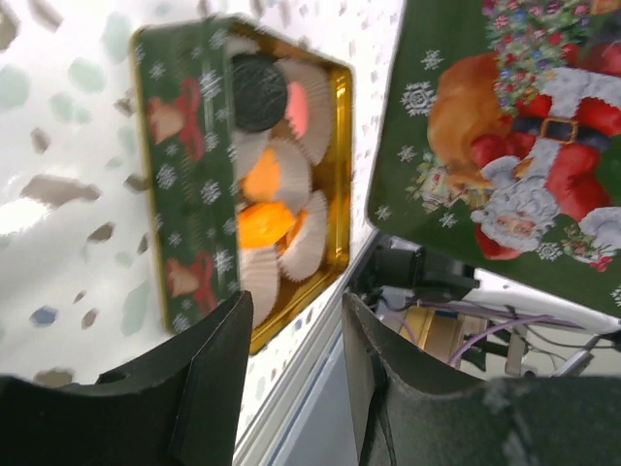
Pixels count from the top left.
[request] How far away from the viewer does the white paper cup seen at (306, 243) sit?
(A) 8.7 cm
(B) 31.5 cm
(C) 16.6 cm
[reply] B
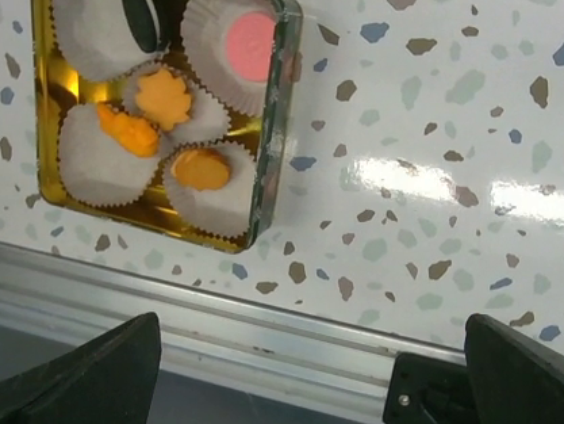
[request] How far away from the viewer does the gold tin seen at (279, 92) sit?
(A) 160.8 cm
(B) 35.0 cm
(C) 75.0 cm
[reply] B
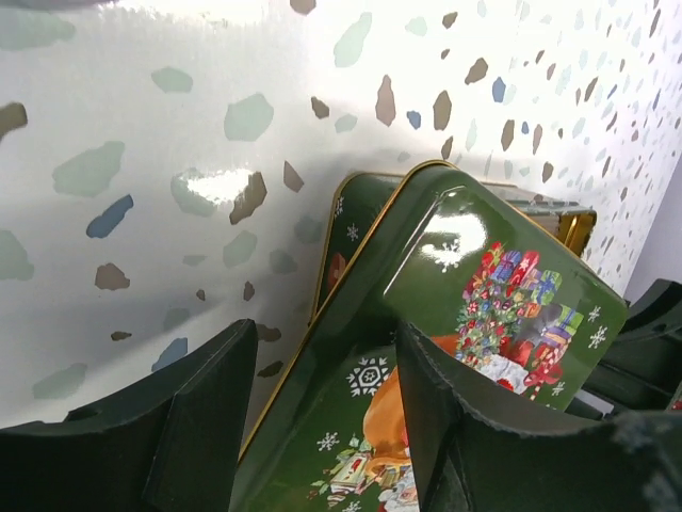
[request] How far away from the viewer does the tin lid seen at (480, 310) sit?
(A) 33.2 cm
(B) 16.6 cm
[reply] B
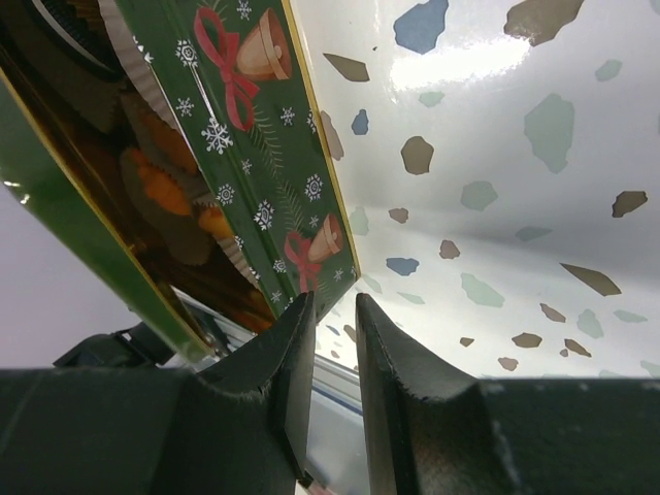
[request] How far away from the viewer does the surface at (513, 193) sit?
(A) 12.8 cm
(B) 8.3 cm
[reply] A
